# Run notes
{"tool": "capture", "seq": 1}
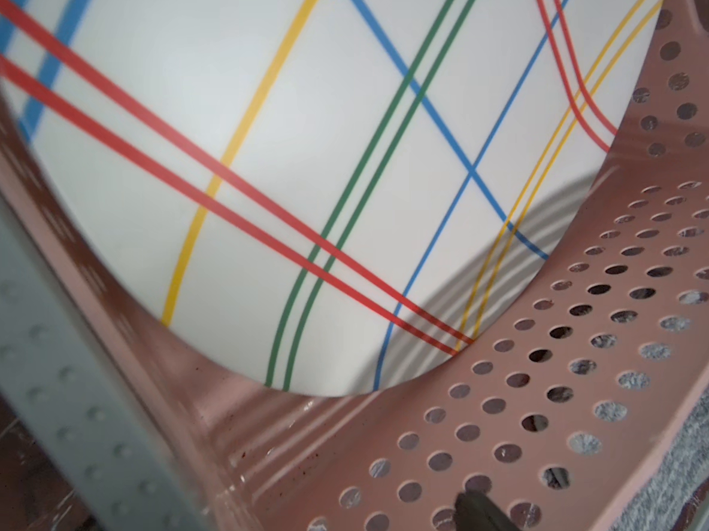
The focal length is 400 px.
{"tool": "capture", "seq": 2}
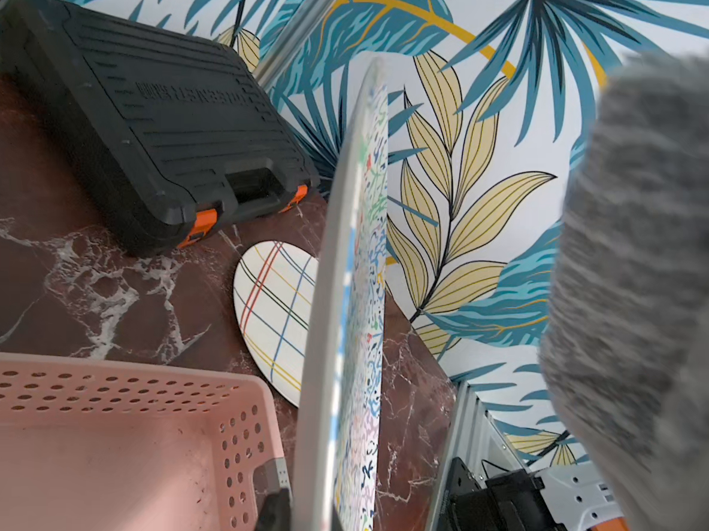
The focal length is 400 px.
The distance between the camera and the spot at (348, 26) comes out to 77.4 cm.
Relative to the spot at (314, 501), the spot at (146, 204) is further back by 29.9 cm.
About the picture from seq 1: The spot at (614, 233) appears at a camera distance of 22.3 cm.
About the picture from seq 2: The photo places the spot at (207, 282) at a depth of 46.5 cm.
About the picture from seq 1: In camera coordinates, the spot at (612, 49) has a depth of 19.1 cm.
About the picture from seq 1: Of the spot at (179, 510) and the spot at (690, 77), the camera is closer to the spot at (179, 510).
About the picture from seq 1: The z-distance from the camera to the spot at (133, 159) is 8.2 cm.
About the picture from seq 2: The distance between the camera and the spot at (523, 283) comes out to 78.5 cm.
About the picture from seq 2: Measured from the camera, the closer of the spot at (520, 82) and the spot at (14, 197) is the spot at (14, 197).
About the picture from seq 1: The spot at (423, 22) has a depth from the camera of 12.3 cm.
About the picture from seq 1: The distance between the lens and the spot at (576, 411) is 15.0 cm.
